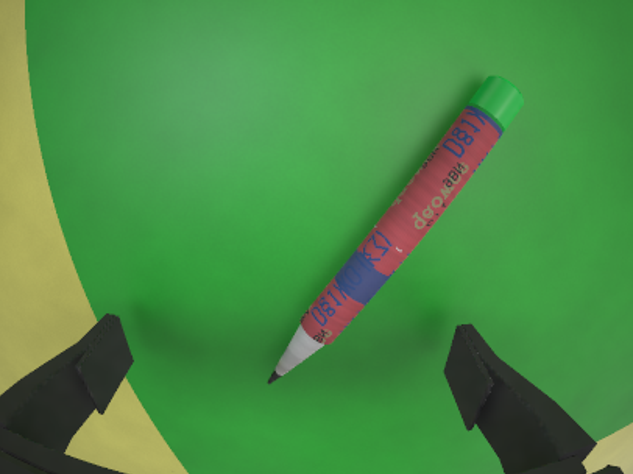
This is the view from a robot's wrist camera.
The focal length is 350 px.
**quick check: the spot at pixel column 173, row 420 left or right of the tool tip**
My answer: left.

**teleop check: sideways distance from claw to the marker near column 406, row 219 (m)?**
Just about 0.034 meters right.

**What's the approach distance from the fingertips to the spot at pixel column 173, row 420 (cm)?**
Roughly 1.0 centimeters ahead of the tips.

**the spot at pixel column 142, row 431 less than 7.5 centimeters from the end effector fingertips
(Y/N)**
N.

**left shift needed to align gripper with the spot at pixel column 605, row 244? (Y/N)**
N.

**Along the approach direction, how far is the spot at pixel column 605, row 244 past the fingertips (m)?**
Around 0.011 meters to go.

